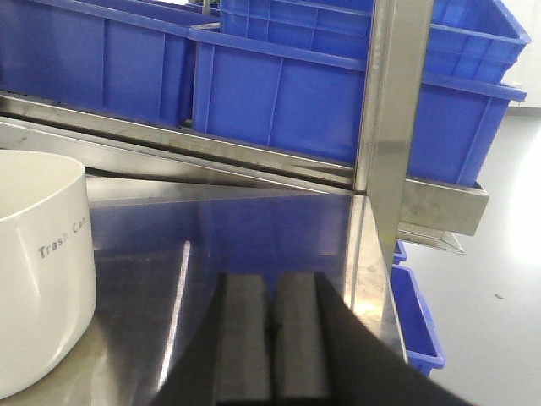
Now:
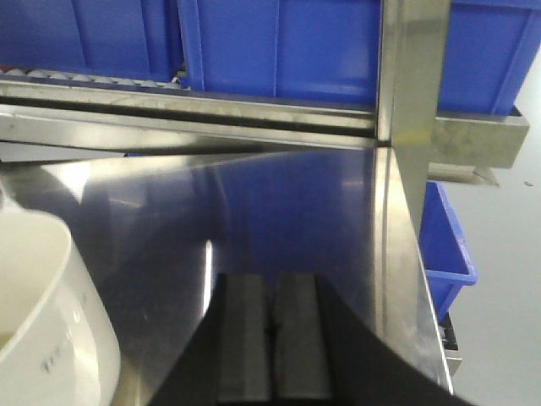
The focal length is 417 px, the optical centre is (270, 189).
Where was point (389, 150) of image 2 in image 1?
[364, 197]
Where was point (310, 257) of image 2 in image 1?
[286, 261]
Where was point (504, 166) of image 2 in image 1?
[467, 233]
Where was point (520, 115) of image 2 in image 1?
[481, 189]
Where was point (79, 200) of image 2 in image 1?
hidden
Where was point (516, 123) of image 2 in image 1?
[478, 193]
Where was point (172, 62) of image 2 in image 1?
[181, 114]
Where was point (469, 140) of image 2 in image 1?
[437, 205]
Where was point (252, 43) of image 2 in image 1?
[253, 97]
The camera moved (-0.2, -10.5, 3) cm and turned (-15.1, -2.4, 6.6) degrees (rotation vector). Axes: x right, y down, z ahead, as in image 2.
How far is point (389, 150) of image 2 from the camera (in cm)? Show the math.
Same point in image 1: (364, 197)
Lens distortion: small
With the camera's turn undone = (364, 197) rotated by (15.1, 2.4, -6.6) degrees = (380, 72)
Shift in y = 72 - 150 = -78 px
Pixels from centre = 72 - 189 = -117 px
Depth = (focal length * move down - pixels from centre * move ahead) / shift = (417 * (-10.5) - (-117) * 3) / (-78) = (-4378.5 - (-351)) / (-78) = -4027.5 / (-78) = 51.6 cm
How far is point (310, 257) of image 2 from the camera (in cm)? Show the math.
Same point in image 1: (286, 261)
Lens distortion: small
With the camera's turn undone = (286, 261) rotated by (15.1, 2.4, -6.6) degrees = (305, 147)
Shift in y = 147 - 257 = -110 px
Pixels from centre = 147 - 189 = -42 px
Depth = (focal length * move down - pixels from centre * move ahead) / shift = (417 * (-10.5) - (-42) * 3) / (-110) = (-4378.5 - (-126)) / (-110) = -4252.5 / (-110) = 38.7 cm
